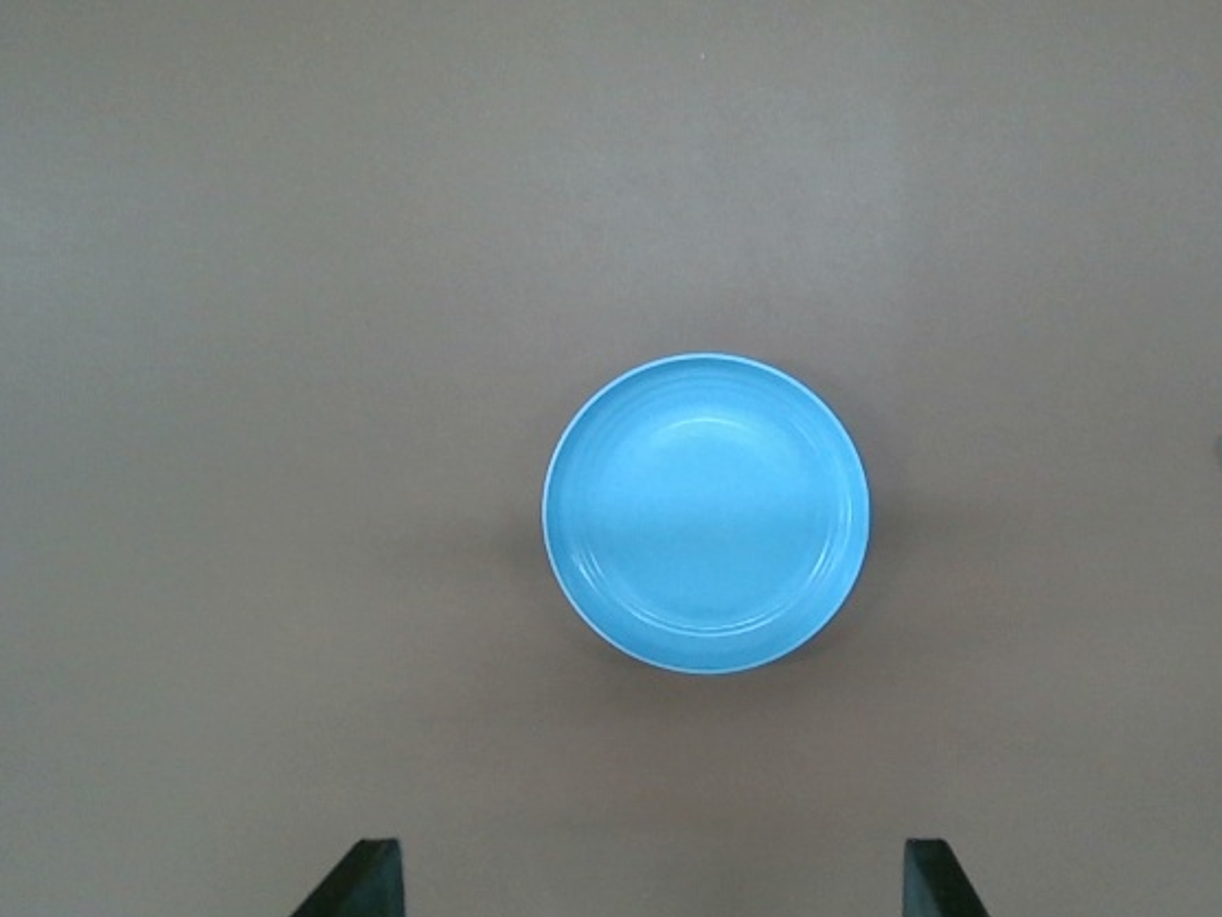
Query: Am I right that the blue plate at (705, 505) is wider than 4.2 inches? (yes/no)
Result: yes
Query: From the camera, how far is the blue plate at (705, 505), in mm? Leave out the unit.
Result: 527
